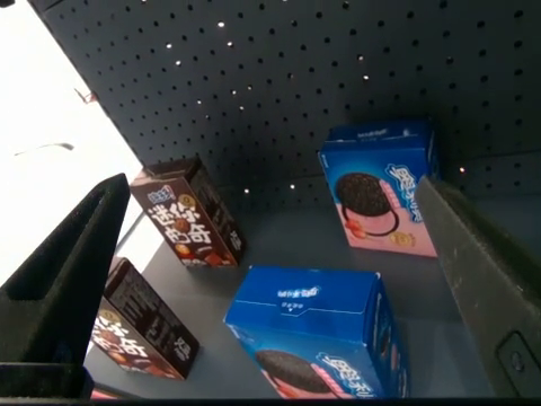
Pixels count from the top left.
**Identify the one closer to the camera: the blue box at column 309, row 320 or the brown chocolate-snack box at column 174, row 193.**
the blue box

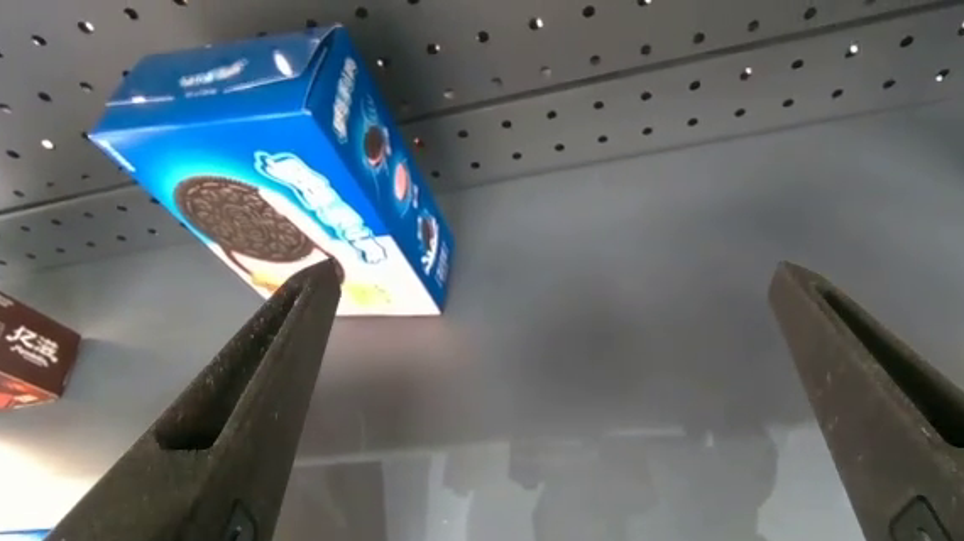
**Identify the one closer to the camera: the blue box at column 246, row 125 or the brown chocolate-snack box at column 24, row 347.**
the blue box

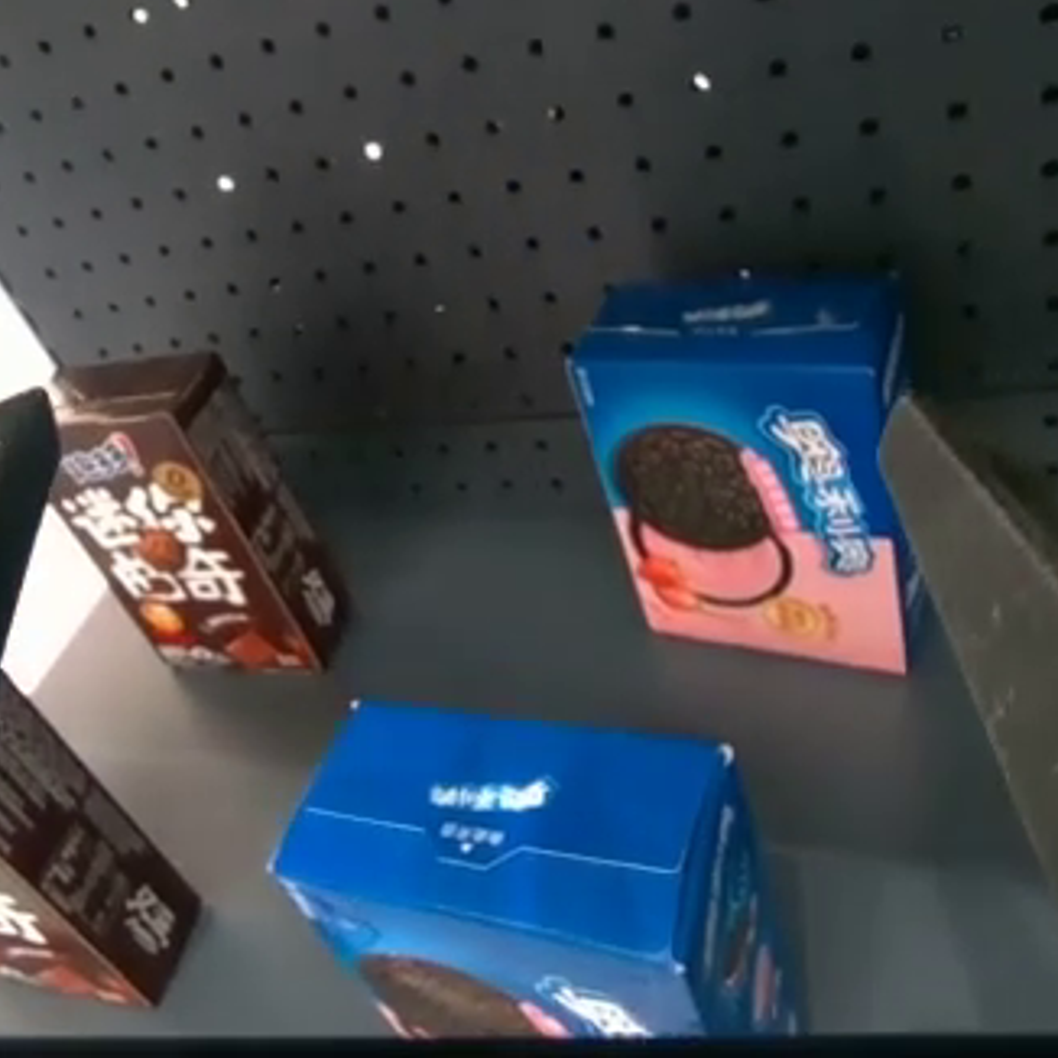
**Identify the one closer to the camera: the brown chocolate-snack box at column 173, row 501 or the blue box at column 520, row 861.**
the blue box

